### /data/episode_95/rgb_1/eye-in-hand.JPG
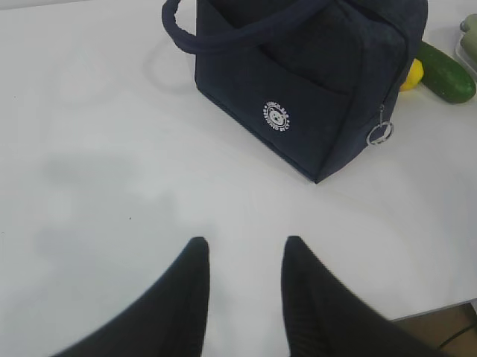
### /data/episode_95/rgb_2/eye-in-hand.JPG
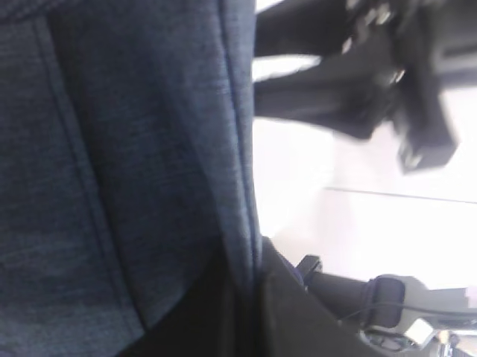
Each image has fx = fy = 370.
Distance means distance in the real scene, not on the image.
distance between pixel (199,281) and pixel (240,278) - 1.0 cm.
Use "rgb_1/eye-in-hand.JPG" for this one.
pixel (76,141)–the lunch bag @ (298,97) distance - 26.2 cm.
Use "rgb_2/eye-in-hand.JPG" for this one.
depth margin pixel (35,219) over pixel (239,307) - 2.3 cm.
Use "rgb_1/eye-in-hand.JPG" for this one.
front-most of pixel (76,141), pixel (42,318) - Pixel (42,318).
